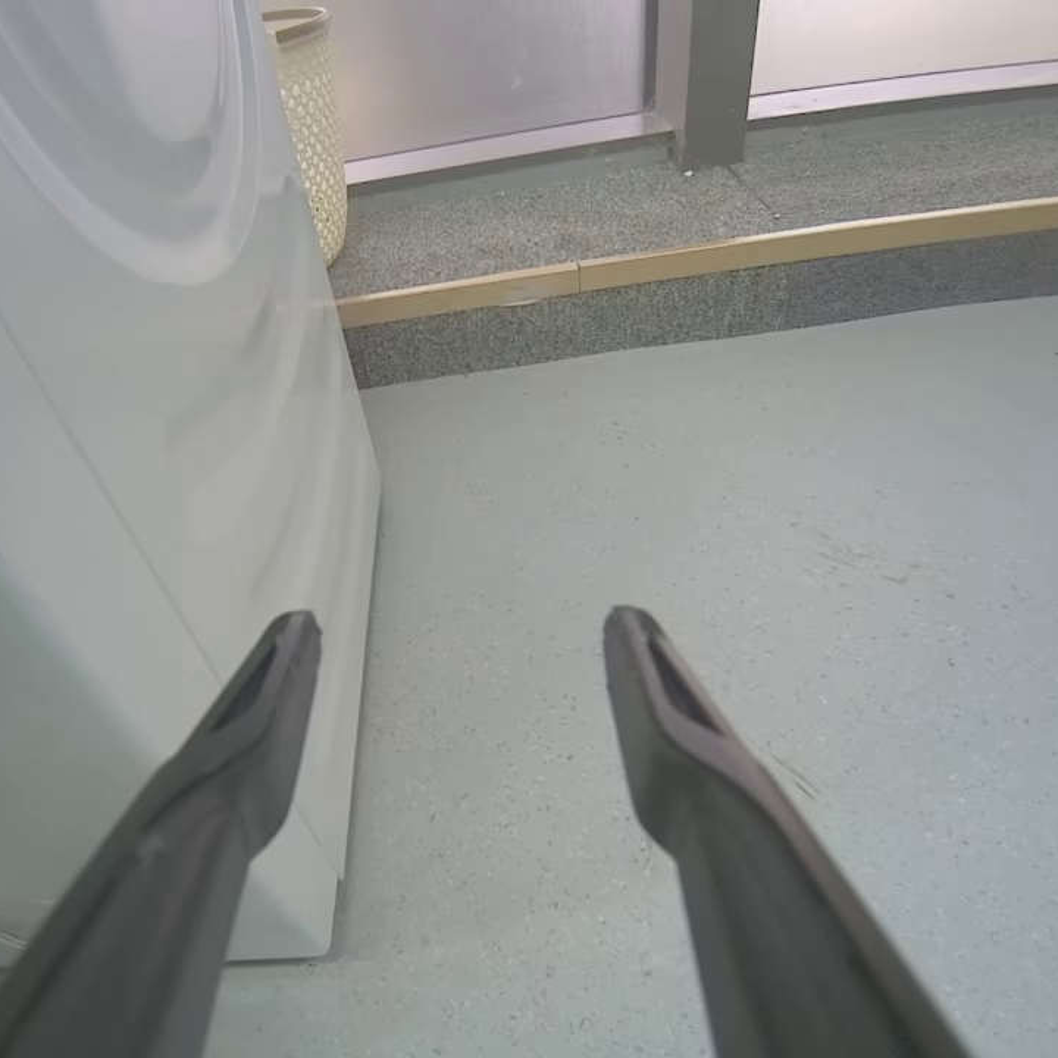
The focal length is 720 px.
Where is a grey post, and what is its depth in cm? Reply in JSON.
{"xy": [689, 41], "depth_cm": 87.3}
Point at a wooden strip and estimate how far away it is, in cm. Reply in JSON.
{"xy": [506, 288], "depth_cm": 84.1}
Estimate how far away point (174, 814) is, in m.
0.072
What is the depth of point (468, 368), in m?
0.908
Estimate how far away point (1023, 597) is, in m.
0.566
